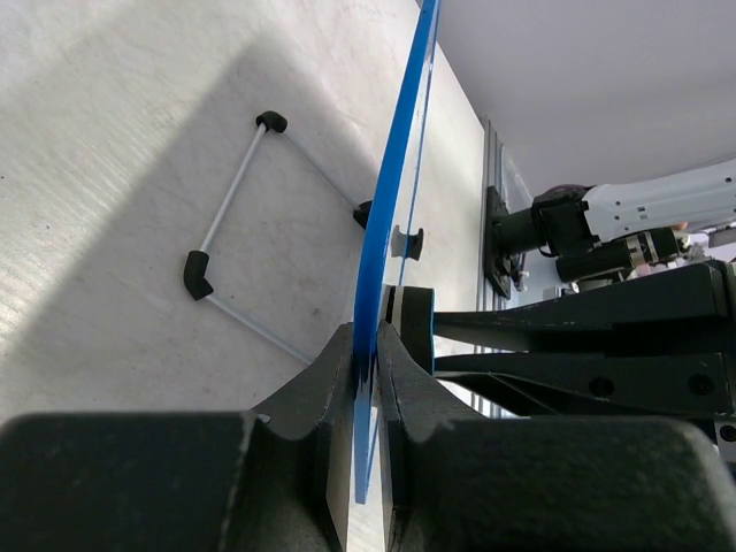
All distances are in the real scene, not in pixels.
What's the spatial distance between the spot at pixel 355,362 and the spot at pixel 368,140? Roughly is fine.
35 cm.
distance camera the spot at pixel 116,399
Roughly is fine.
19 cm.
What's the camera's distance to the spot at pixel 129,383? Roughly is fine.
20 cm.
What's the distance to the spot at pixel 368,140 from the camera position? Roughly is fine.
44 cm.
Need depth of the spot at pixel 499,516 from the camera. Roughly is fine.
3 cm.
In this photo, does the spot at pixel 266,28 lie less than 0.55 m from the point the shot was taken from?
Yep.
